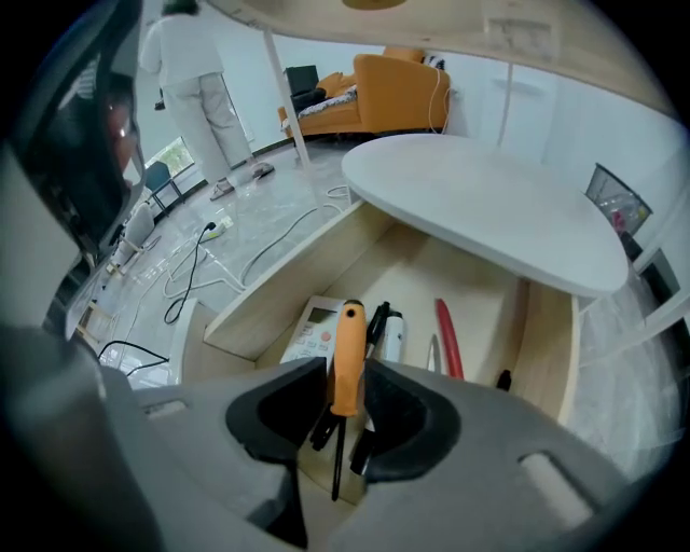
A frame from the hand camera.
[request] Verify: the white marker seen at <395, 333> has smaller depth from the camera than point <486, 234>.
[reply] No.
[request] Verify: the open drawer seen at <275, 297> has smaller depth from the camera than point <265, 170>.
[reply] Yes.
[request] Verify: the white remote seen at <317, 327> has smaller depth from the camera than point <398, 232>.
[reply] Yes.
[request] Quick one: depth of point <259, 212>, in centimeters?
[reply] Around 62.2 cm.
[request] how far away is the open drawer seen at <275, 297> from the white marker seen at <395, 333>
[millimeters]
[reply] Around 116 mm.
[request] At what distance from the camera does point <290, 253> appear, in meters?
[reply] Around 0.145 m.
